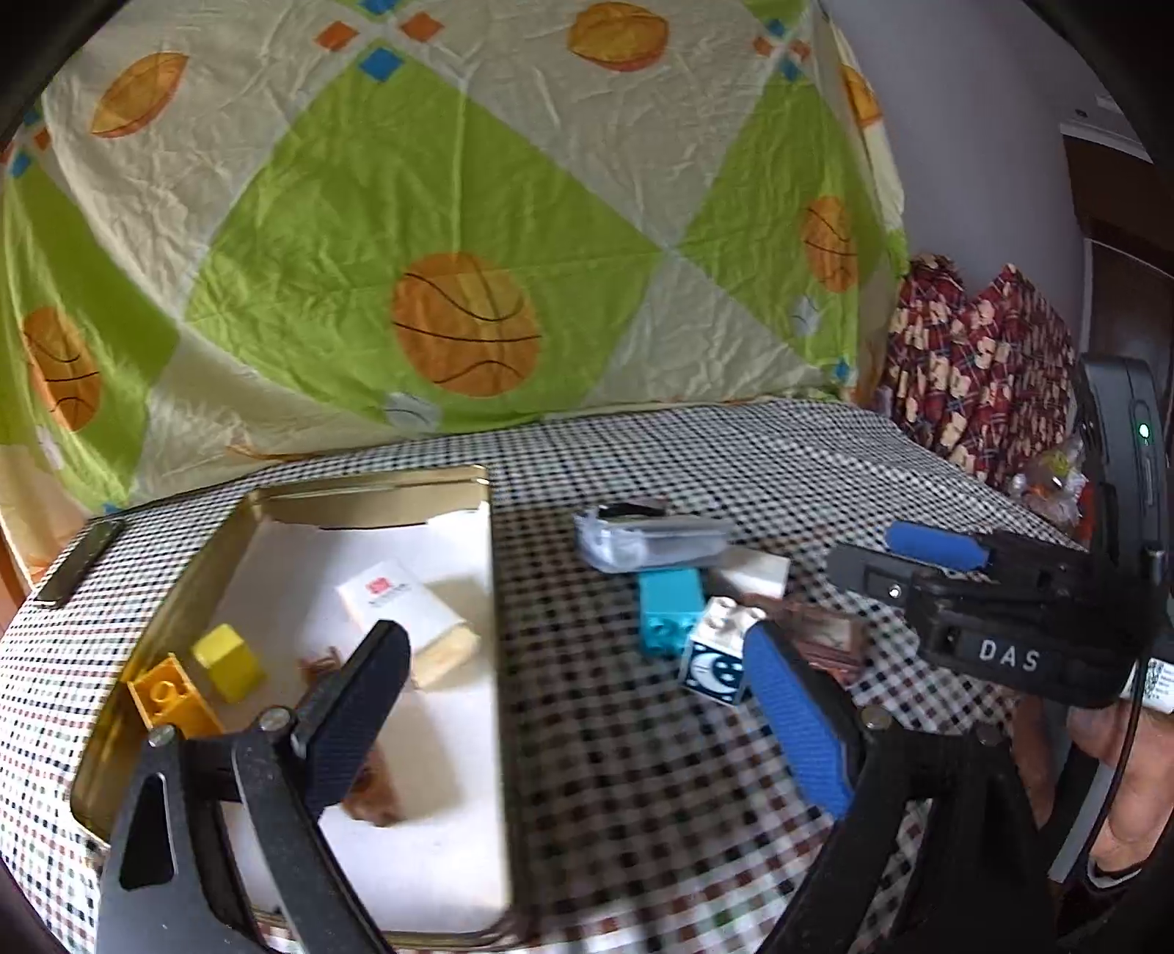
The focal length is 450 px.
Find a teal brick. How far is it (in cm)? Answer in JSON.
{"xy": [668, 609], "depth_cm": 21.2}
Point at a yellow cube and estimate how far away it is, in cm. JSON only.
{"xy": [226, 660], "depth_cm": 16.2}
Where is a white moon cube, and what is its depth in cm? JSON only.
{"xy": [717, 653], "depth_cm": 18.1}
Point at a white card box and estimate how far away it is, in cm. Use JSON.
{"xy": [403, 609], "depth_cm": 20.8}
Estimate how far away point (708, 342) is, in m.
0.527
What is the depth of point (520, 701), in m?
0.198
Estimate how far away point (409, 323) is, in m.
0.395
